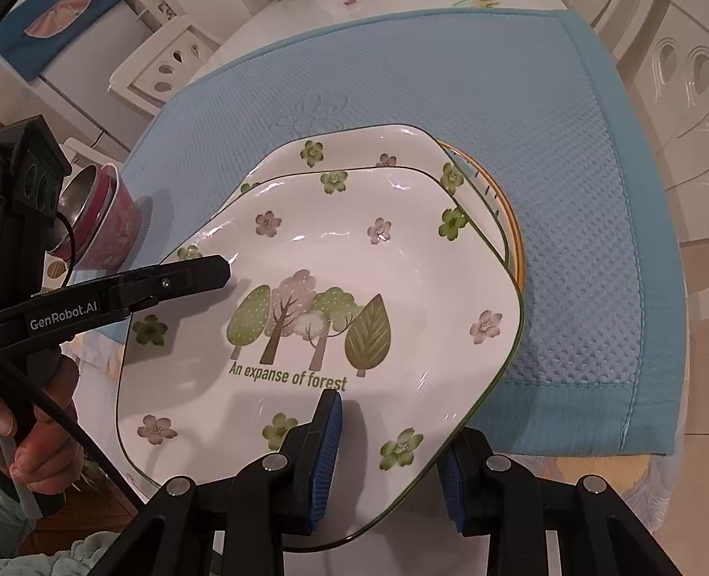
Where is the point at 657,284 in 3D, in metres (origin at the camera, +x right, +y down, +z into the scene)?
(0.165, -0.007, 0.121)

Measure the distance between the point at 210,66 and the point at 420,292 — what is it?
2.453 ft

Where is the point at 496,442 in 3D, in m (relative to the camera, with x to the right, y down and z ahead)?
(0.067, 0.072, 0.131)

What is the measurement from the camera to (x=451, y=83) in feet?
0.771

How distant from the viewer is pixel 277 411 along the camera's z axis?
0.140 metres

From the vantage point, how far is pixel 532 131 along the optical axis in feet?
0.615

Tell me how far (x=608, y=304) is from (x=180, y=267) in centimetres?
21.9

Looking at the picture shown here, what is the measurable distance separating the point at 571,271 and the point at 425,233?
0.085 meters

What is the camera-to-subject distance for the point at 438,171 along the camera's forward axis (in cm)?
15.2

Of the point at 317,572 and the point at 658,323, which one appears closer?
the point at 658,323

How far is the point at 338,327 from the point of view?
0.473ft

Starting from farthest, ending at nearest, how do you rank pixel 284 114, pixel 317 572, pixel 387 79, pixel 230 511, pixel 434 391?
pixel 284 114 > pixel 387 79 > pixel 317 572 > pixel 434 391 > pixel 230 511

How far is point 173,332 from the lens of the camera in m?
0.165

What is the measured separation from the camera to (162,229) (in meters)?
0.309

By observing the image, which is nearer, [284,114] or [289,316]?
[289,316]

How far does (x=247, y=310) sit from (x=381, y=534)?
144 millimetres

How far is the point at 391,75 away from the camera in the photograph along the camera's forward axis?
0.267 m

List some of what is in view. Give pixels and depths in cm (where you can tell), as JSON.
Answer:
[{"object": "pale blue textured cloth mat", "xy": [482, 82], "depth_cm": 22.4}, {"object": "orange-rimmed round plate", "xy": [511, 228]}, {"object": "matching white flowered square plate", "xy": [355, 146], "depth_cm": 18.5}]
